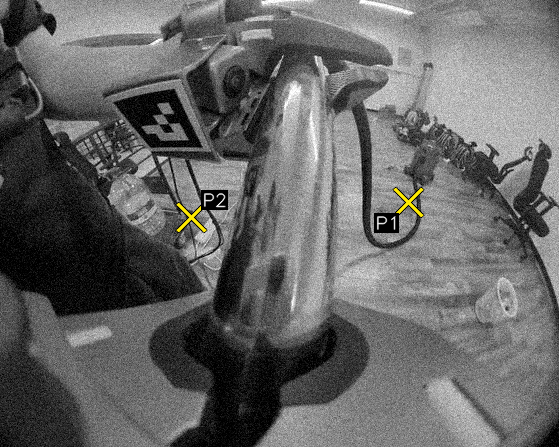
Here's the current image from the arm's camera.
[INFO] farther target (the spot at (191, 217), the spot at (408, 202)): The spot at (408, 202).
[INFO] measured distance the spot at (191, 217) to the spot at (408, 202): 199 centimetres.
